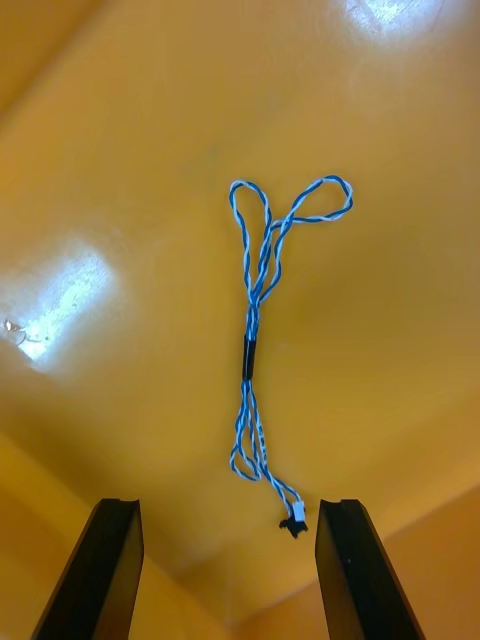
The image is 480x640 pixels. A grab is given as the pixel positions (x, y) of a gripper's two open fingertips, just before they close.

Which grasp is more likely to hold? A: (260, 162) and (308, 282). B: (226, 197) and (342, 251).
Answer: B

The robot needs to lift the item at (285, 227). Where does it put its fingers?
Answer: [[249, 229], [313, 242]]

